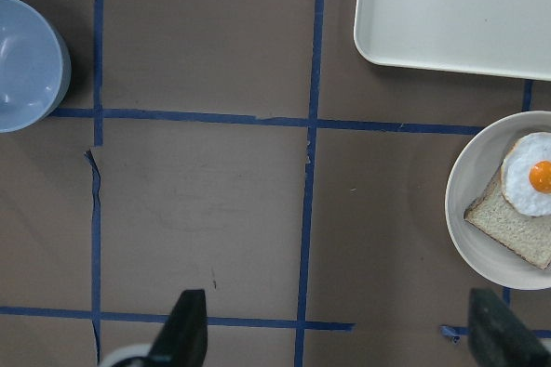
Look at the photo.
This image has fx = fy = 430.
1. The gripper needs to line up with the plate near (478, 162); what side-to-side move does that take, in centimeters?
right: 18.6 cm
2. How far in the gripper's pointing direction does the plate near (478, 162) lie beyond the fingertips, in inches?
roughly 13.0 in
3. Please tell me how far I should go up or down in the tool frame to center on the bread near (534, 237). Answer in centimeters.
down: 8.1 cm
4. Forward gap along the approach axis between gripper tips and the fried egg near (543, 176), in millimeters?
roughly 304 mm
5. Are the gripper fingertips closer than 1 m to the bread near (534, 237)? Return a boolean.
true
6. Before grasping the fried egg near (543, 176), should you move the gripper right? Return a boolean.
true
